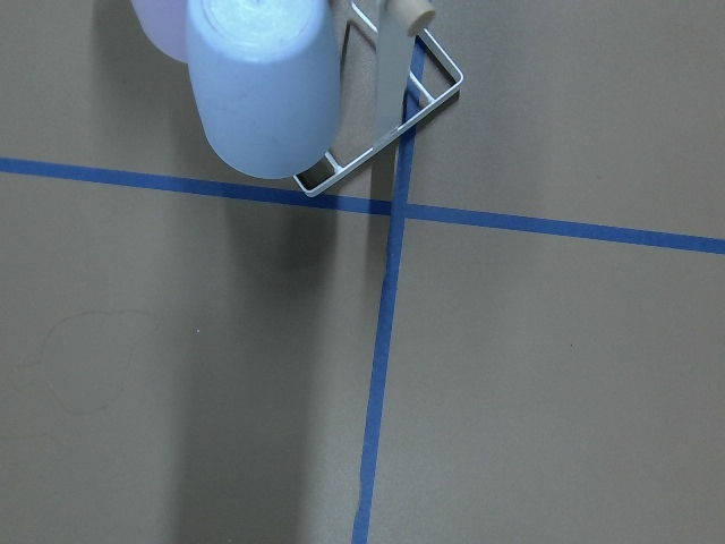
### how far away is the spot at (470, 512) from the camera in this shot
(A) 25 in
(B) 14 in
(B) 14 in

### how far apart the spot at (702, 18) and the spot at (335, 507)
(A) 8 in
(B) 17 in
(C) 4 in
(B) 17 in

### How much distance separates the camera from the spot at (51, 125)?
(A) 28 in
(B) 14 in
(B) 14 in

### The spot at (262, 417) is less than 6.5 in from camera, true?
(A) No
(B) Yes
(A) No

### Given 8 in, is the spot at (66, 176) nearer the camera than that?
(A) Yes
(B) No
(B) No

### need distance the spot at (51, 125) to the spot at (556, 100)
(A) 23 in
(B) 14 in
(B) 14 in

### Is the spot at (556, 100) at less than 5.9 in from the camera?
(A) No
(B) Yes
(A) No

### If I'm looking through this camera, how far away is the spot at (702, 18)?
(A) 14 in
(B) 7 in
(A) 14 in

